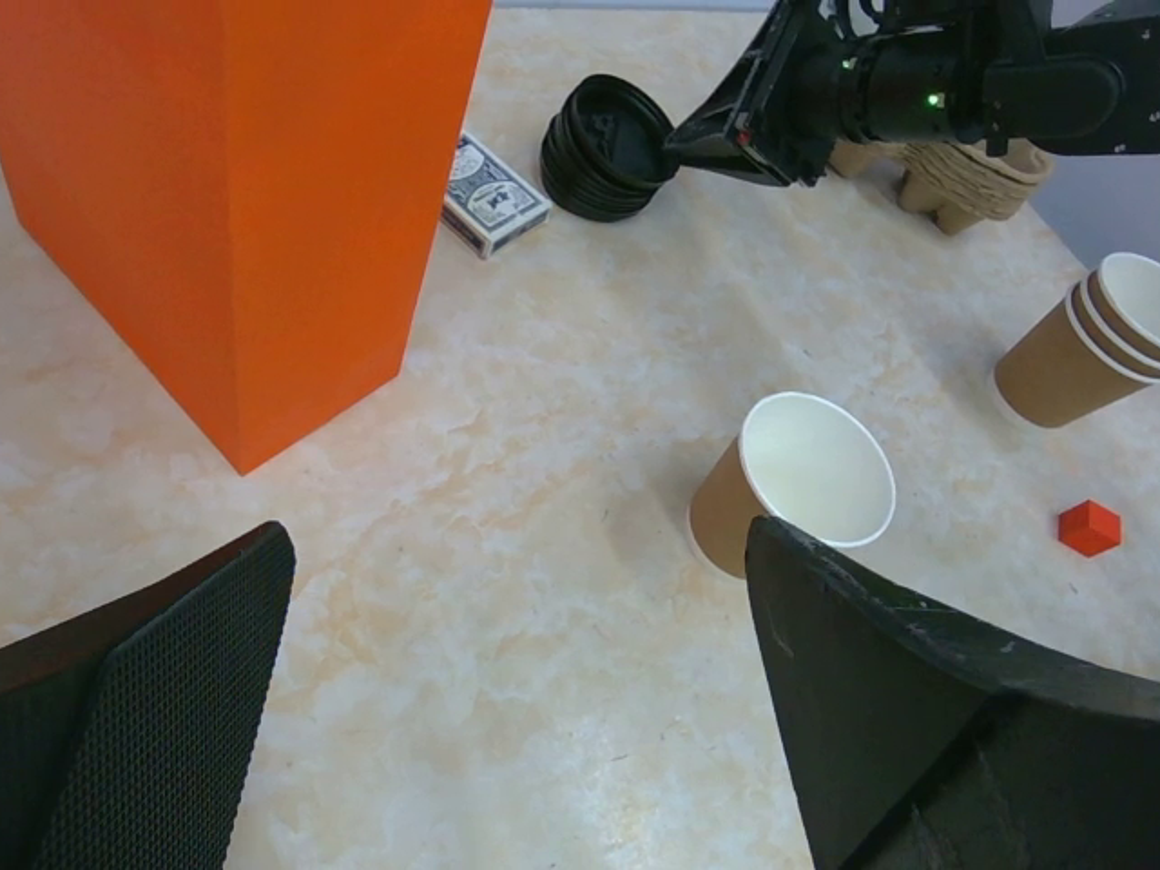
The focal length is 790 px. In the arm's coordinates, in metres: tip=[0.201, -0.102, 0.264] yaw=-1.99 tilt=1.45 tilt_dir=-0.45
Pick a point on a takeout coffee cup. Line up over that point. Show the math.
Takeout coffee cup: at (802, 470)
Where the gripper would land: (379, 772)
Error right in the picture ~ 0.216 m
Error up in the picture ~ 0.161 m
Picture right, in the arm's axes = (cos(yaw), sin(yaw)) = (cos(-1.99), sin(-1.99)) = (-0.407, -0.913)
Picture up, in the arm's axes = (-sin(yaw), cos(yaw)) = (0.913, -0.407)
Move = error right * picture right + error up * picture up = 0.216 * (-0.407, -0.913) + 0.161 * (0.913, -0.407) = (0.059, -0.263) m
Goal = tip + move = (0.201, -0.102) + (0.059, -0.263) = (0.260, -0.365) m
Distance to move = sqrt(0.059**2 + (-0.263)**2) = 0.270 m
Lined up before the move (within 0.02 m)? 0.270 >= 0.02, so no
